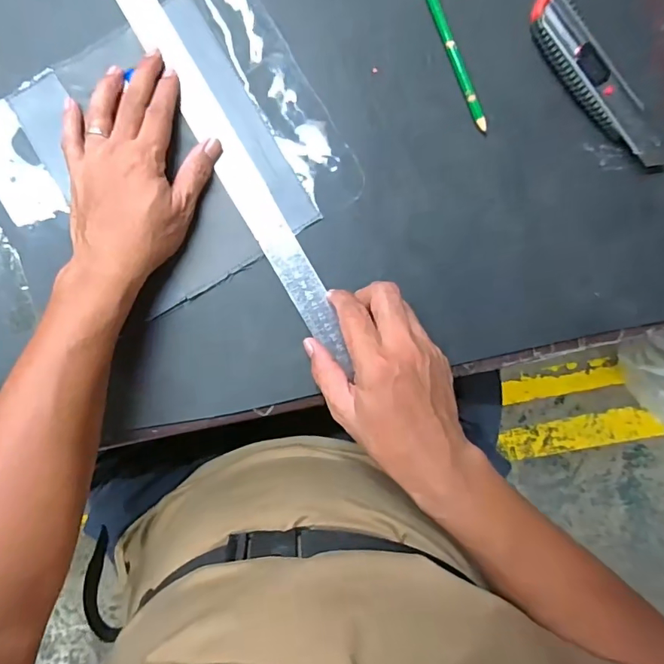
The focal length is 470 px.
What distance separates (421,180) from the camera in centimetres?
38.1

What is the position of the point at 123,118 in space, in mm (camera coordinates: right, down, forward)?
(-161, -163, 339)

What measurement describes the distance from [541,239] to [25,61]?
45.2 centimetres

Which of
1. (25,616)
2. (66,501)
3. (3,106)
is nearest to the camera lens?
(25,616)

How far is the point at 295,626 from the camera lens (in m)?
0.264

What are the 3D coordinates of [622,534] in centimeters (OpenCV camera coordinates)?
(71.0, 50.0, 123.5)

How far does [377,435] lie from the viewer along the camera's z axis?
320mm

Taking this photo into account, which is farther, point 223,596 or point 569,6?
point 569,6

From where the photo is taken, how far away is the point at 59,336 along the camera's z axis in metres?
0.302

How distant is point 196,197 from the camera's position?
0.356 meters

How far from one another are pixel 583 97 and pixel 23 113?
1.488 feet

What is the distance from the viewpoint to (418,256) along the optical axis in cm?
38.0

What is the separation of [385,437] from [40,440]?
226 mm

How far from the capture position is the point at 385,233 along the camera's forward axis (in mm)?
378

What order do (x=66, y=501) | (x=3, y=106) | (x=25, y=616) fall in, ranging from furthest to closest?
1. (x=3, y=106)
2. (x=66, y=501)
3. (x=25, y=616)

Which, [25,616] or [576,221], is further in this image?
[576,221]

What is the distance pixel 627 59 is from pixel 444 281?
0.229m

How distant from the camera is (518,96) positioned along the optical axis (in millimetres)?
385

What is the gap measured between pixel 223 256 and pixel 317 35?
0.649 feet

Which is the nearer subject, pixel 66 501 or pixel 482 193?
pixel 66 501

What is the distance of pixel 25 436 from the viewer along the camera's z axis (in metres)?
0.280

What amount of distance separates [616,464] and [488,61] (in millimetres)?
1168

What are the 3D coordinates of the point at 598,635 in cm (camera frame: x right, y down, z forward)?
(16.9, 19.4, 31.9)
